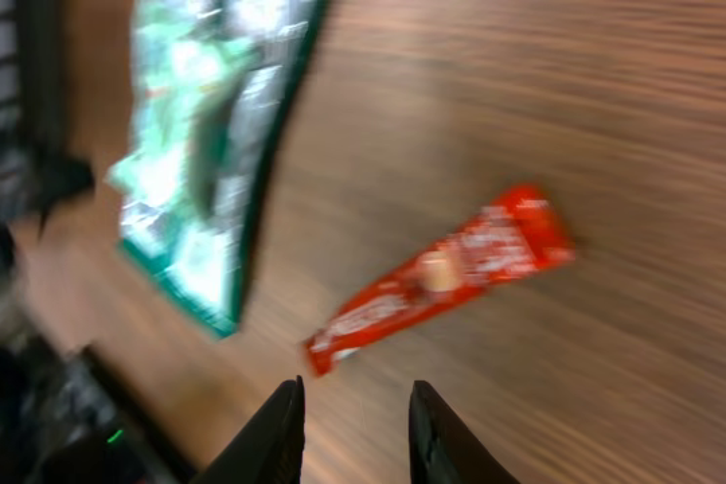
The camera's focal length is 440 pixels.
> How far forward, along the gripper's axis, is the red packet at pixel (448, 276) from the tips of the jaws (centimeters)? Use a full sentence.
The fingertips would come level with the red packet at pixel (448, 276) after a forward move of 9.5 cm.
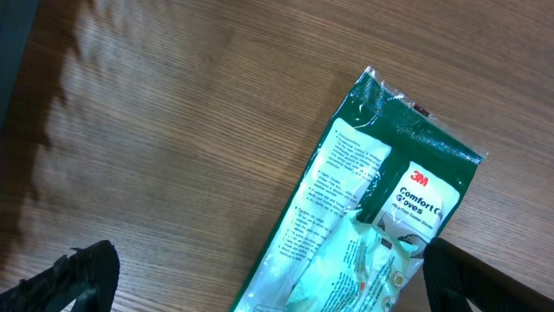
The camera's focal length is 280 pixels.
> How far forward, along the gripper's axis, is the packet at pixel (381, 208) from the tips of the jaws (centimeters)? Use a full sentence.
The fingertips would come level with the packet at pixel (381, 208) after a forward move of 11.8 cm.
